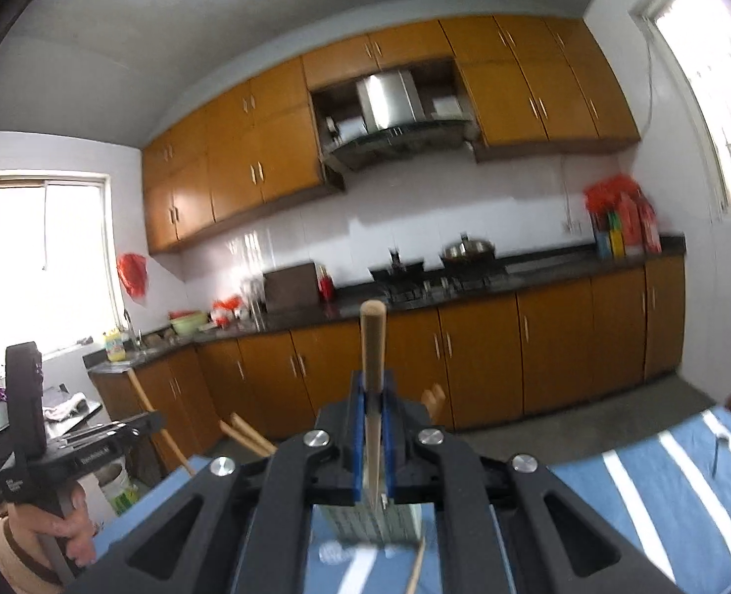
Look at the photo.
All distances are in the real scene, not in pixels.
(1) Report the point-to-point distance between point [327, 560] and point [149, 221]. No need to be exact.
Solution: 2.6 m
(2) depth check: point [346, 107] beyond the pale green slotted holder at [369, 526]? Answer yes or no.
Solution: Yes
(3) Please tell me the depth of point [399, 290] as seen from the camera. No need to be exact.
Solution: 1.7 m
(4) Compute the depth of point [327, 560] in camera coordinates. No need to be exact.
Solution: 0.3 m
